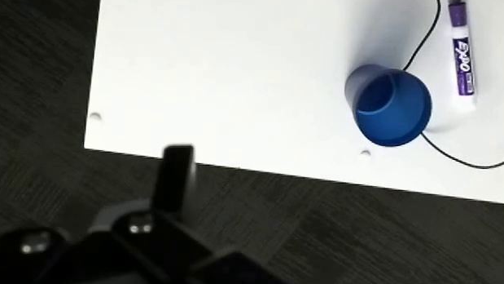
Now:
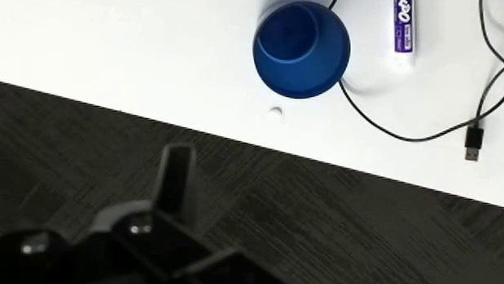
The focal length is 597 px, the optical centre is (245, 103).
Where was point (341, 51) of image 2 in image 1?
[423, 103]
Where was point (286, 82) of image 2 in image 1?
[381, 132]
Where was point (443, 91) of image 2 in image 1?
[501, 122]
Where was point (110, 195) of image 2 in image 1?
hidden
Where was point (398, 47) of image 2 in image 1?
[462, 91]
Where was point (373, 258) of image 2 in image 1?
[428, 262]
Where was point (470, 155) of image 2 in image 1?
out of view
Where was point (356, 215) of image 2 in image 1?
[409, 224]
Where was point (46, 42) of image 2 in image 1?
[177, 119]
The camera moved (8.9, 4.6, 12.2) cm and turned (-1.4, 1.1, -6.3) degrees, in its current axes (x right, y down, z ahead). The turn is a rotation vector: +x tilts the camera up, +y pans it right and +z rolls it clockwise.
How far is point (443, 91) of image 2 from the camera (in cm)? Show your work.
In image 1: (501, 122)
Lens distortion: small
With the camera's turn undone = (501, 122) rotated by (1.4, -1.1, 6.3) degrees = (485, 134)
Disparity in y = 134 − 91 = 43 px
Pixels from centre = 134 − 103 = 31 px
Depth = (focal length × move down − pixels from centre × move ahead) / disparity = (597 × 4.6 − 31 × 12.2) / 43 = (2746.2 − 378.2) / 43 = 2368 / 43 = 55.1 cm
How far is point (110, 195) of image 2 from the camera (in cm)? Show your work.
In image 1: hidden, so can't triangulate
Estimated depth ≈ 125.0 cm
